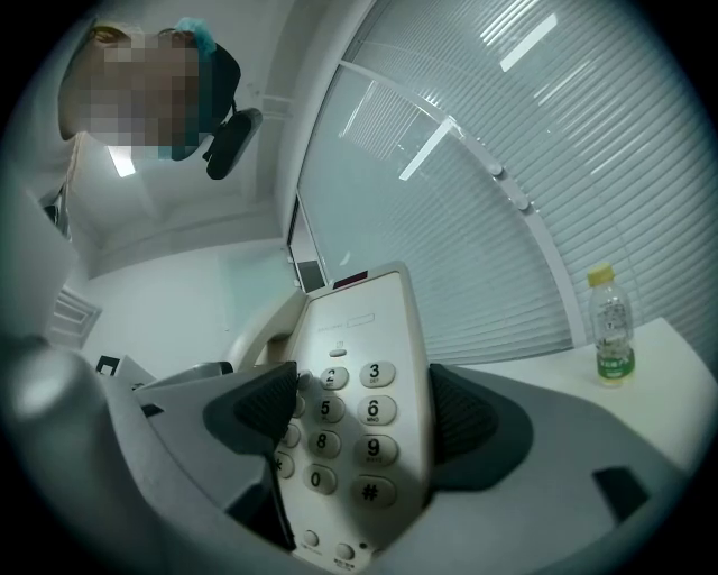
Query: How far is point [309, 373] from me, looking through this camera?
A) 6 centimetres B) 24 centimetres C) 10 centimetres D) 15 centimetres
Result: C
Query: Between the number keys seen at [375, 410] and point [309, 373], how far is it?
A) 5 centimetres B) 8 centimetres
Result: A
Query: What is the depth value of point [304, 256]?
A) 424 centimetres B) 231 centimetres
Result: B
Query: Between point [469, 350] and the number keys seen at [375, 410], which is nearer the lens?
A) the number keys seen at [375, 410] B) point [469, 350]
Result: A
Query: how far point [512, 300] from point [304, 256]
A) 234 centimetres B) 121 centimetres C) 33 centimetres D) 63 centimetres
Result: A
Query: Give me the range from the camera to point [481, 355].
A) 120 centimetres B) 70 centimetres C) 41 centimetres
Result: C
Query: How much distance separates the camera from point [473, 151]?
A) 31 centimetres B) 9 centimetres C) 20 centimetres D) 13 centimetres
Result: A
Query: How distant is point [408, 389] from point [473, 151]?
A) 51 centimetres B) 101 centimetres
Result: A
